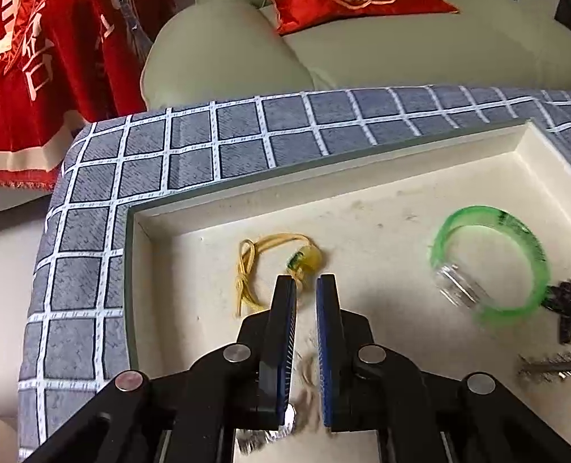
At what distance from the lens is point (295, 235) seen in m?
0.198

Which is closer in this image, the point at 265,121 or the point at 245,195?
the point at 245,195

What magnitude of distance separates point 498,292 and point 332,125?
175 mm

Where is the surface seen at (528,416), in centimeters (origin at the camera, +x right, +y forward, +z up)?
(4.9, 5.2, -4.1)

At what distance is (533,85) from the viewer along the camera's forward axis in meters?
0.498

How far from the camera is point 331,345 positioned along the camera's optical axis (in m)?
0.086

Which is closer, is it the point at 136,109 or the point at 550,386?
the point at 550,386

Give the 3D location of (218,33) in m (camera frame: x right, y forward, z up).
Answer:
(-0.116, 0.506, 0.324)

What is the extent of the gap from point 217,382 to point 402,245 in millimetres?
147

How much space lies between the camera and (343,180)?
0.206m

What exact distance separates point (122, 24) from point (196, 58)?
0.234 m

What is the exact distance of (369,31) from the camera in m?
0.552

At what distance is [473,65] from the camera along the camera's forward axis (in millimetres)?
493

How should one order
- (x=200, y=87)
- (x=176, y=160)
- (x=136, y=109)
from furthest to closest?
(x=136, y=109)
(x=200, y=87)
(x=176, y=160)

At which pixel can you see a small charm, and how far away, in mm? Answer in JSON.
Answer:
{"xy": [271, 262], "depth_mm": 192}

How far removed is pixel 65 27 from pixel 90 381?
60.8cm

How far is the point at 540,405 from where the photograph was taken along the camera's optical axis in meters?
0.129

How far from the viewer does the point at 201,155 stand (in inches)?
9.91
